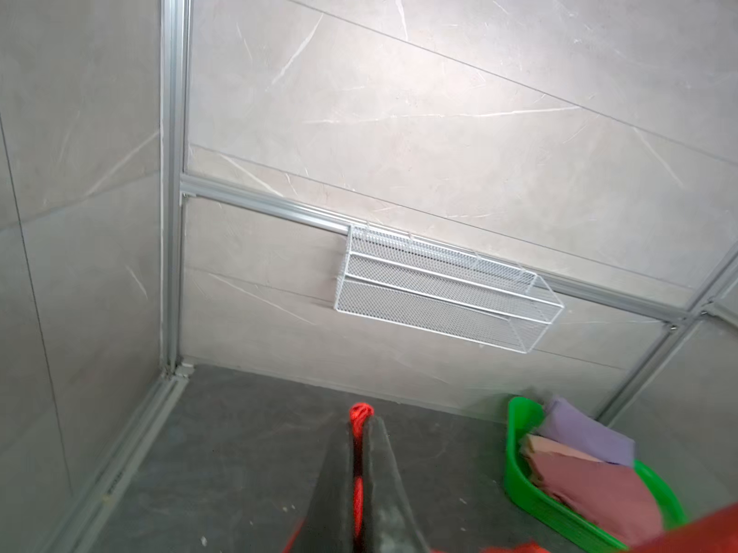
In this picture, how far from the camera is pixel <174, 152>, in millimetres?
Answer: 550 millimetres
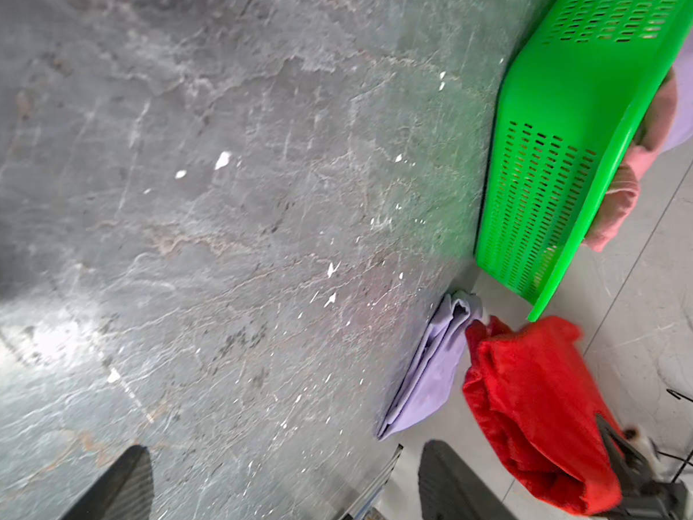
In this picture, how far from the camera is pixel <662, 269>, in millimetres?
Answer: 637 millimetres
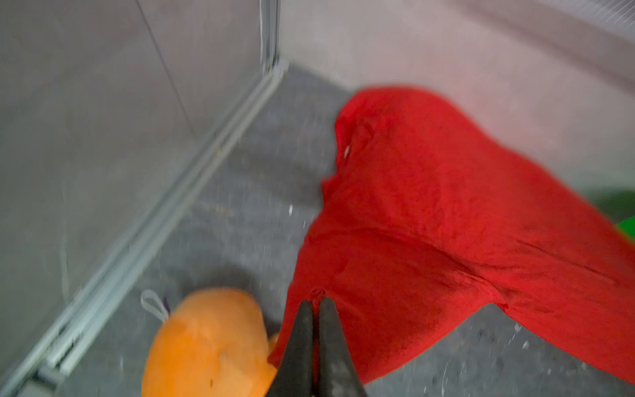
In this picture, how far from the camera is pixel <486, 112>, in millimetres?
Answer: 485 millimetres
